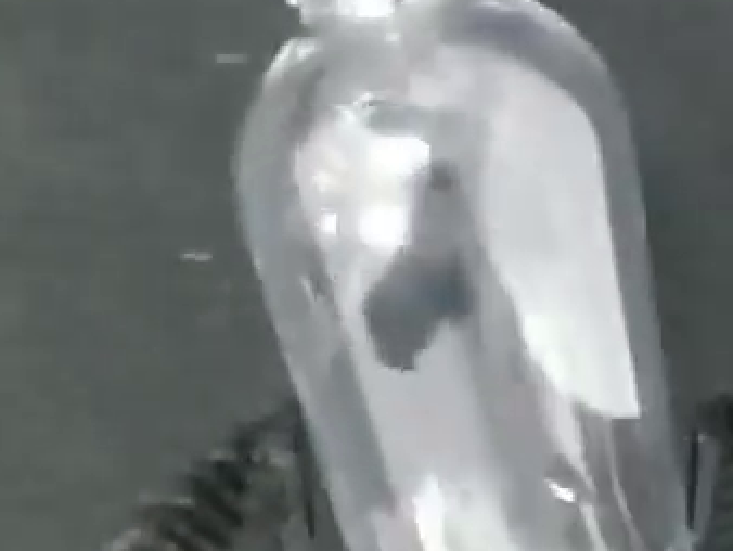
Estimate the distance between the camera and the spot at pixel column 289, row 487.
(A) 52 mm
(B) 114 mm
B
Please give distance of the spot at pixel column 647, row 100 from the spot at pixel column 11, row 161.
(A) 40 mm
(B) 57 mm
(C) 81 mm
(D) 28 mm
C
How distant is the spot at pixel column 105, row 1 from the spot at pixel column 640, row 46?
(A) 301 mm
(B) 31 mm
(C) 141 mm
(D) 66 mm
D
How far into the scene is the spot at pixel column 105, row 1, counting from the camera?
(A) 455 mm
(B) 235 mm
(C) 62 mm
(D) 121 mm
D
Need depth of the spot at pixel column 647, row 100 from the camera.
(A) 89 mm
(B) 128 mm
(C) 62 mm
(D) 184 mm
B
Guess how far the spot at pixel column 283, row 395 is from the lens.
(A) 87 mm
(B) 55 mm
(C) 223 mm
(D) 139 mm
D
